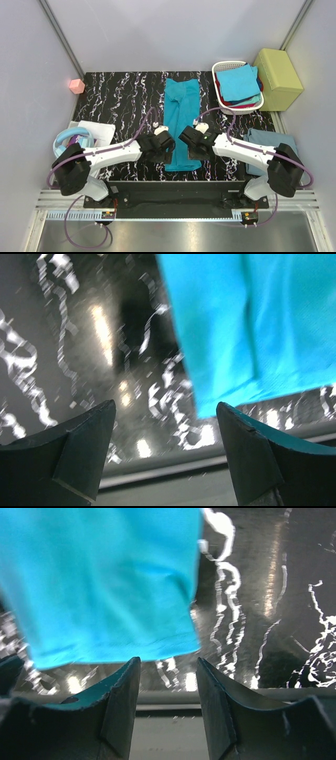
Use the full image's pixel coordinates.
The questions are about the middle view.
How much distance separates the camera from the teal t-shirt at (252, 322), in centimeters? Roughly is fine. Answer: 16 centimetres
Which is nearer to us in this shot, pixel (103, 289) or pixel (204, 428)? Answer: pixel (103, 289)
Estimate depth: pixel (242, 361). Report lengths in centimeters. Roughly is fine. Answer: 17 centimetres
